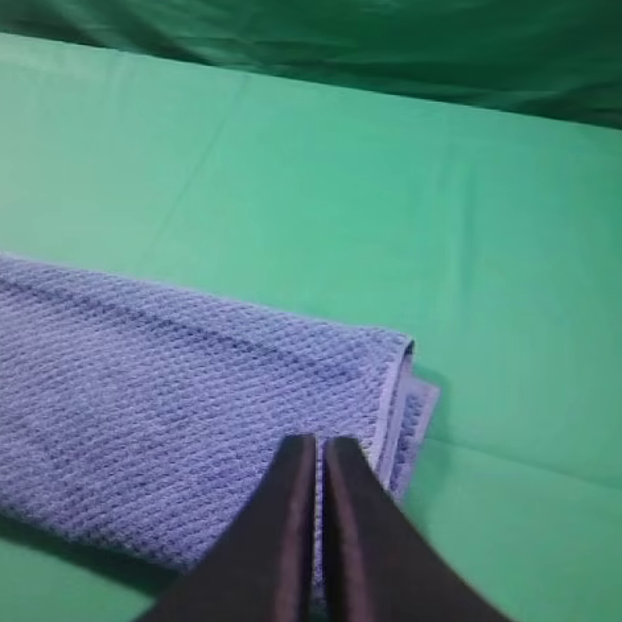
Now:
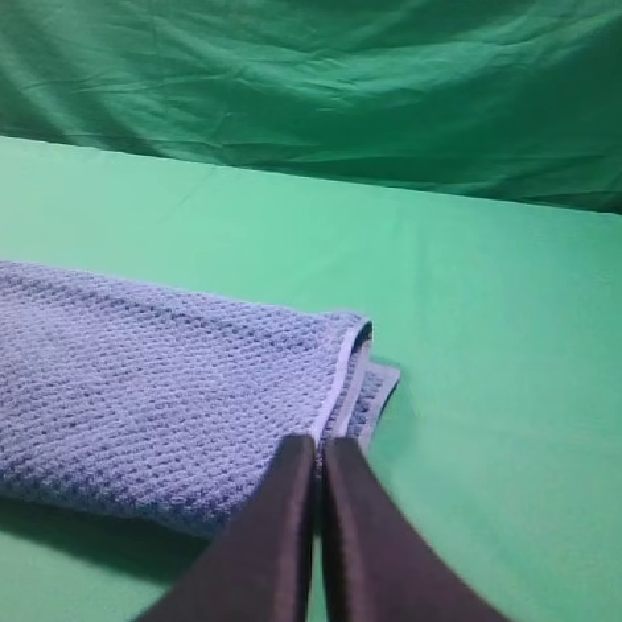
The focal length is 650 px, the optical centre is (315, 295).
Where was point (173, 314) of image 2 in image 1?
[220, 338]
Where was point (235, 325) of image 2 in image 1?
[280, 351]
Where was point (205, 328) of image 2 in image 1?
[251, 353]
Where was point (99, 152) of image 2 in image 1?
[121, 56]
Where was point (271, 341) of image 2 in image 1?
[315, 370]
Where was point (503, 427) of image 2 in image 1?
[538, 457]
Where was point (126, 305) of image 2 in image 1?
[174, 327]
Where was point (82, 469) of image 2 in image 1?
[156, 538]
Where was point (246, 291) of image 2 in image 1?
[288, 275]
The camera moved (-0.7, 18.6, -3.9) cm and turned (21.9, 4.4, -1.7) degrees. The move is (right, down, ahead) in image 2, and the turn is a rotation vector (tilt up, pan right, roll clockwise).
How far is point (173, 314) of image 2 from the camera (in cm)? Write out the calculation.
In image 1: (220, 338)
Lens distortion: small
Corrected for the turn = (220, 338) rotated by (-21.9, -4.4, 1.7) degrees = (149, 606)
Shift in y = 606 - 314 = 292 px
Pixels from centre = 606 - 295 = 311 px
Depth = (focal length · move down - pixels from centre · move ahead) / shift = (650 · 18.6 - 311 · (-3.9)) / 292 = (12090 - (-1212.9)) / 292 = 13302.9 / 292 = 45.6 cm
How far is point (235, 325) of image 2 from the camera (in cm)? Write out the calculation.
In image 1: (280, 351)
Lens distortion: small
Corrected for the turn = (280, 351) rotated by (-21.9, -4.4, 1.7) degrees = (216, 623)
Shift in y = 623 - 325 = 298 px
Pixels from centre = 623 - 295 = 328 px
Depth = (focal length · move down - pixels from centre · move ahead) / shift = (650 · 18.6 - 328 · (-3.9)) / 298 = (12090 - (-1279.2)) / 298 = 13369.2 / 298 = 44.9 cm
